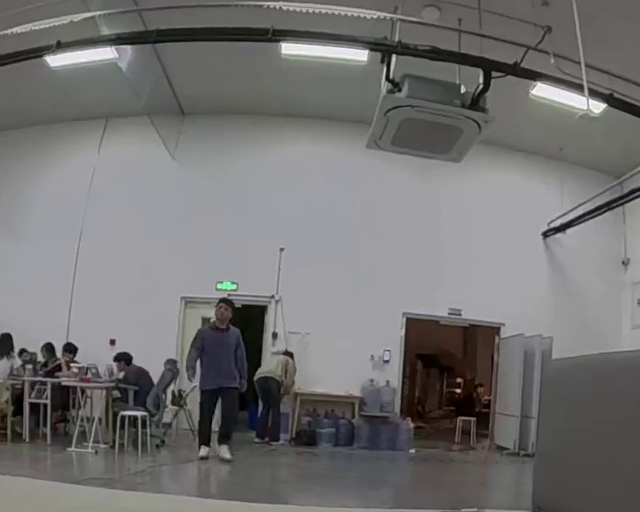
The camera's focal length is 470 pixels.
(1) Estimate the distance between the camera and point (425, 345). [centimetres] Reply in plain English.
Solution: In this image, the depth of point (425, 345) is roughly 782 centimeters.
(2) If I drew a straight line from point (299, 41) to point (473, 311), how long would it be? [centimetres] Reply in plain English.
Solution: Measured in 3D, the distance from point (299, 41) to point (473, 311) is 517 centimeters.
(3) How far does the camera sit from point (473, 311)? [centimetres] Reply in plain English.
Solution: From the viewpoint of this photo, point (473, 311) is 748 centimeters away.
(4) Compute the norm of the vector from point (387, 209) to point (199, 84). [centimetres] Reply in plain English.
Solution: Straight-line distance, point (387, 209) to point (199, 84): 368 centimeters.
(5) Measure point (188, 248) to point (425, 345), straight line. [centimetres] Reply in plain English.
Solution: distance from point (188, 248) to point (425, 345) is roughly 425 centimeters
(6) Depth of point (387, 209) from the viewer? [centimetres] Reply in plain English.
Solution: The distance from the camera to point (387, 209) comes out to 785 centimeters.
